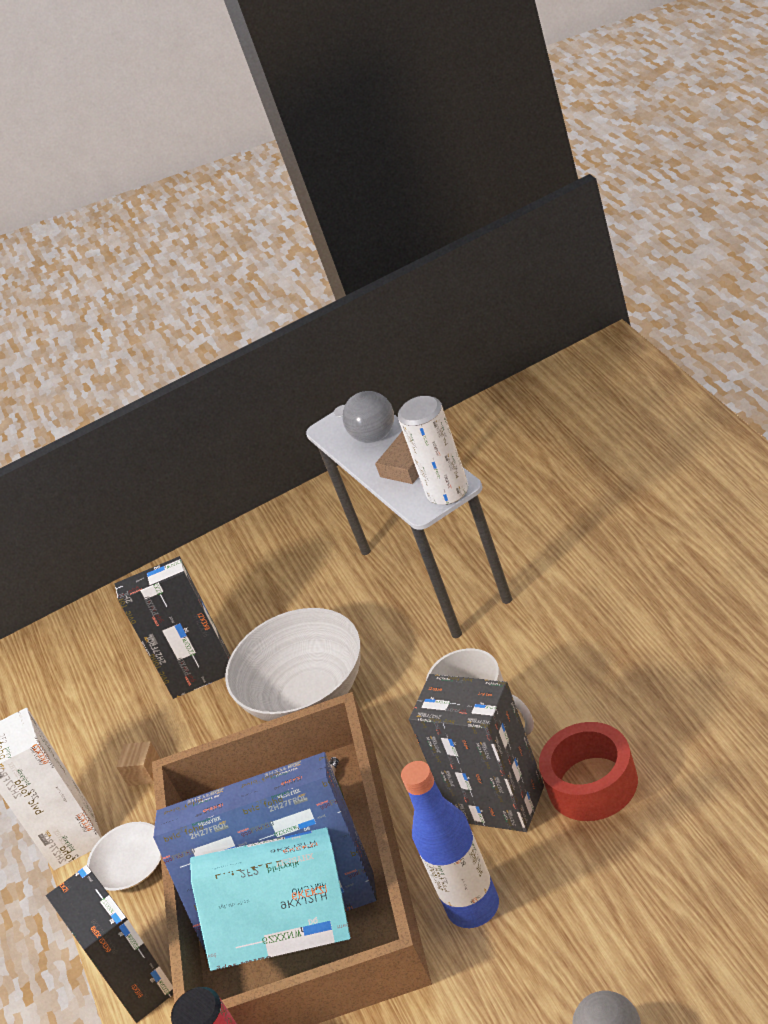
(1) Can you tell if the box located at (x=44, y=792) is more than 3 m away from the camera? Answer yes or no.
Solution: No
(2) Is the surface at (x=448, y=346) nearer the camera than the bowl located at (x=125, y=856) is? Answer yes or no.
Solution: No
(3) Could you estimate how far the surface at (x=81, y=927) is from the camera (meters)? Digits only.
Solution: 1.71
(4) How much further from the camera does the block located at (x=137, y=763) appear to be than the surface at (x=445, y=717) (meters)? Digits only.
Solution: 0.29
(5) Which is the far one, the surface at (x=396, y=895) or the surface at (x=521, y=38)?
Solution: surface at (x=521, y=38)
(6) Estimate how far from the lens the surface at (x=459, y=826) is. (Unit: meters) Digits only.
Solution: 1.66
(7) Report the depth value at the surface at (x=292, y=903). (Unit: meters) Digits only.
Solution: 1.69
